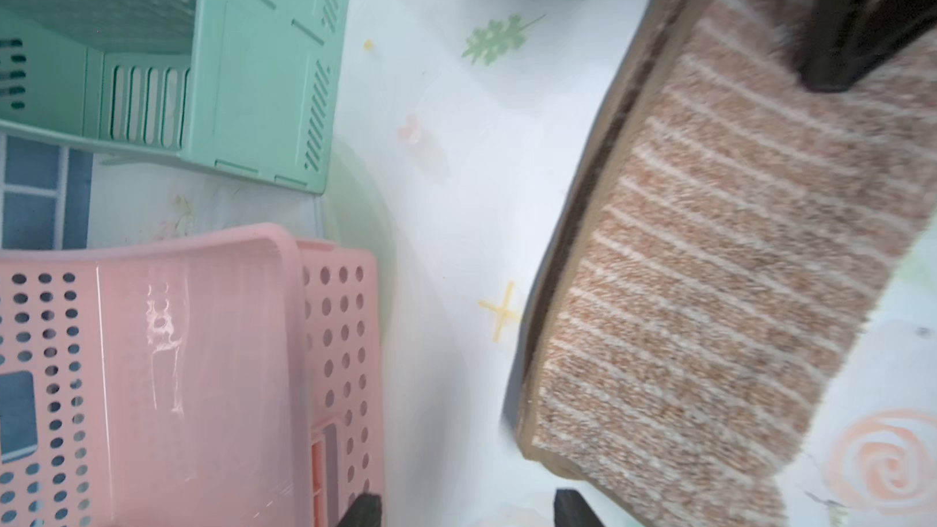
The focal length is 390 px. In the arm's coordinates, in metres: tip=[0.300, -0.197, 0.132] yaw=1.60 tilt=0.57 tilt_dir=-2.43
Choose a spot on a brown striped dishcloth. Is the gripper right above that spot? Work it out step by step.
Brown striped dishcloth: pixel (753, 199)
Where the gripper would land: (556, 360)
Gap right in the image ≈ 0.086 m
Gap up in the image ≈ 0.075 m
Image right, in the arm's axes = (cos(yaw), sin(yaw)) = (cos(1.60), sin(1.60)) = (-0.029, 1.000)
Image up, in the arm's axes = (-sin(yaw), cos(yaw)) = (-1.000, -0.029)
Move = gap right × image right + gap up × image up = 0.086 × (-0.029, 1.000) + 0.075 × (-1.000, -0.029) = (-0.077, 0.084) m
Goal = tip + move = (0.300, -0.197) + (-0.077, 0.084) = (0.223, -0.113) m
Length of the move = √((-0.077)² + 0.084²) = 0.114 m
Lined up (within 0.02 m)? 0.114 ≥ 0.02, so no
